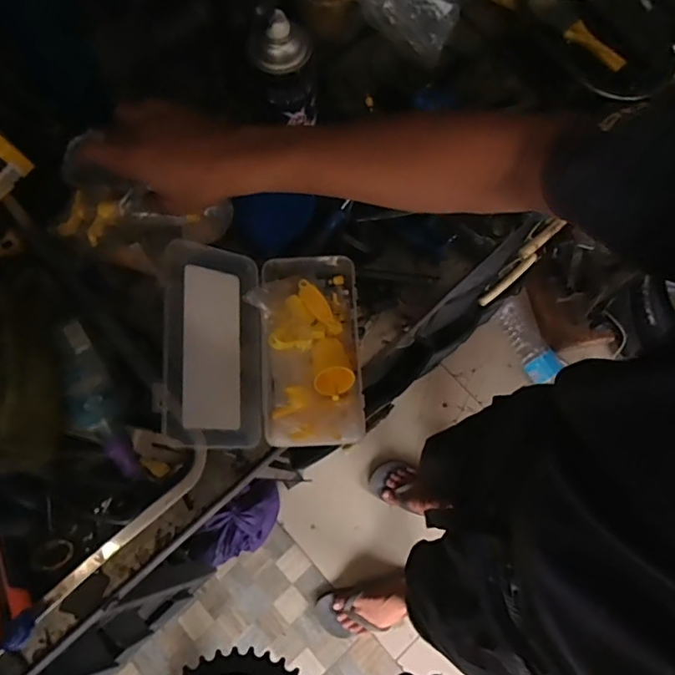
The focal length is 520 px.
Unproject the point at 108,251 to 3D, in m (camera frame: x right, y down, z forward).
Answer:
(-0.253, -0.094, 0.575)

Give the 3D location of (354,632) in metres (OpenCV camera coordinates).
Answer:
(0.042, 0.717, 1.267)

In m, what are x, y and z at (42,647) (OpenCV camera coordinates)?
(-0.284, 0.299, 0.503)

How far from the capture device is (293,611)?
130.7 centimetres

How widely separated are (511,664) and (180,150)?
0.582 meters

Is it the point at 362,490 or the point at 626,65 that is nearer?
the point at 626,65

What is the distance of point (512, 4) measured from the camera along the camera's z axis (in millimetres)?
697

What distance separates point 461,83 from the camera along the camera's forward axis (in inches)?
27.00

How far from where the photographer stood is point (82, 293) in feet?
1.708

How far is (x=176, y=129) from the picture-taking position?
1.455ft

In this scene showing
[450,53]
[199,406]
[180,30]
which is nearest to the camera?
[199,406]

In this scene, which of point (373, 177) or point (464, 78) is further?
point (464, 78)

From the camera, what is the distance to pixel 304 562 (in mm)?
1339

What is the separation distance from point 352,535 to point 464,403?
459 mm

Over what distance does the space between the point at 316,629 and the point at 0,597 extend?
3.339ft

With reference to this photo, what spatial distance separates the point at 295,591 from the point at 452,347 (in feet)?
2.413

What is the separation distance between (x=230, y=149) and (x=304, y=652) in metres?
1.251

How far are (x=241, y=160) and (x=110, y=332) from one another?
0.201m

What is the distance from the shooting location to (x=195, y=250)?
1.645 feet

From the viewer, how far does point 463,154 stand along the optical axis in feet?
1.255

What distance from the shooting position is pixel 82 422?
45.9cm

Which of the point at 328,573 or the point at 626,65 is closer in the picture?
the point at 626,65

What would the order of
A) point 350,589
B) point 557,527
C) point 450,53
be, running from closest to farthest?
point 557,527
point 450,53
point 350,589
